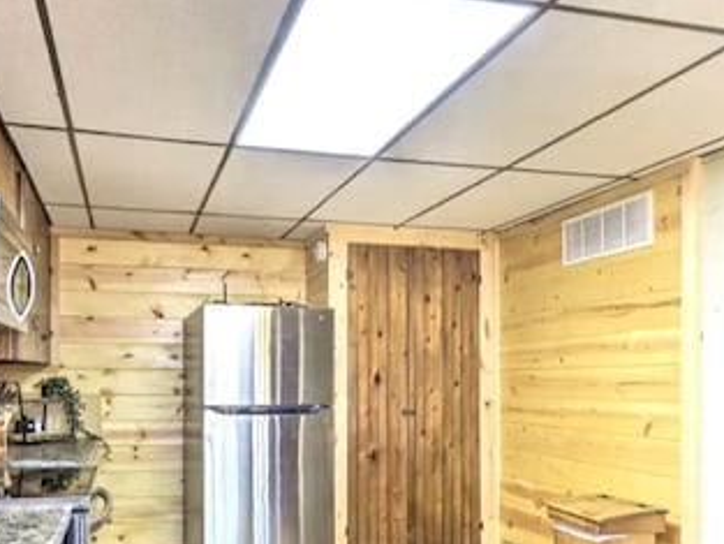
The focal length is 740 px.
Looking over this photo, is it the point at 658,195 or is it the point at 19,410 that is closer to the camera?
the point at 658,195

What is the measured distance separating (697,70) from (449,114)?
74 centimetres

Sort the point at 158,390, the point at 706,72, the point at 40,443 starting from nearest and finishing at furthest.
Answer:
the point at 706,72 < the point at 40,443 < the point at 158,390

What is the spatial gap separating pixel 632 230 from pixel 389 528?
2.26 meters

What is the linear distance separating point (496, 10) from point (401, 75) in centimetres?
44

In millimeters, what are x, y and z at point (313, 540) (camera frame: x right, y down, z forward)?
(-277, 1503, 4101)

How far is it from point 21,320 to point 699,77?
2.45 metres

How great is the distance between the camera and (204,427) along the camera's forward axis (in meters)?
4.02

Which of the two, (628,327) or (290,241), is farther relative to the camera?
(290,241)

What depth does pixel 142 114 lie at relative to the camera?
98.7 inches

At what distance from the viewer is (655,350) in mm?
3455

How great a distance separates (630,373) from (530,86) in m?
1.79

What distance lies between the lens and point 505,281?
4820 mm

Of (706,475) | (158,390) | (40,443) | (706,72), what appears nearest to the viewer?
(706,72)

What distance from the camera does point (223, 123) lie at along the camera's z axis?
2614 mm

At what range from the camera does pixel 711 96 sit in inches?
97.8

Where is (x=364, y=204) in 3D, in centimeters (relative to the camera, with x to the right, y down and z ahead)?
(0, -36, 400)

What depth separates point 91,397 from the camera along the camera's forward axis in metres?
4.52

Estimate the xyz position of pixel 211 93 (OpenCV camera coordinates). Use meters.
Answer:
(-0.48, -0.56, 2.32)

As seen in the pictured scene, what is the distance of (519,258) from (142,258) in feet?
7.77

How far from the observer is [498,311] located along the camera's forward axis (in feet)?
16.0

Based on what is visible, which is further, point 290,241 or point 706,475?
point 290,241

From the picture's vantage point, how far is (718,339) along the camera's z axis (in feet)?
10.3
